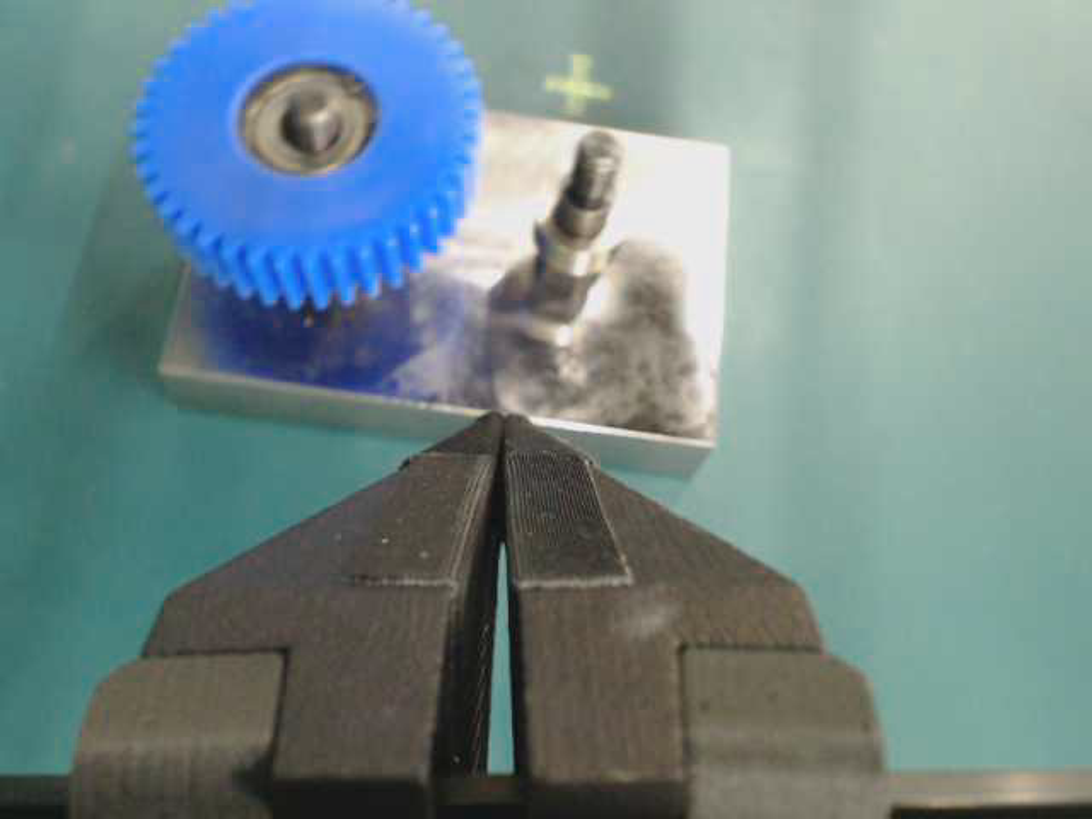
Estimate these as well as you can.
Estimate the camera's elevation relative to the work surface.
Roughly 28 centimetres.

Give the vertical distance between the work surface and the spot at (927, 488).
Roughly 0 centimetres.

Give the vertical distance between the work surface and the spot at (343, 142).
Roughly 7 centimetres.

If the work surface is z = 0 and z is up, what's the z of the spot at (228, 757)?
Roughly 22 centimetres.

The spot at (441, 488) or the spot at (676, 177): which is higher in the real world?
The spot at (441, 488).

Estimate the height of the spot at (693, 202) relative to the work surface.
Roughly 2 centimetres.

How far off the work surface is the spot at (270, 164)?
Roughly 7 centimetres.

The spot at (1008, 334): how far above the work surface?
Roughly 0 centimetres.

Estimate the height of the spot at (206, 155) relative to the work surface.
Roughly 7 centimetres.

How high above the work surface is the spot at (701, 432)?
Roughly 2 centimetres.

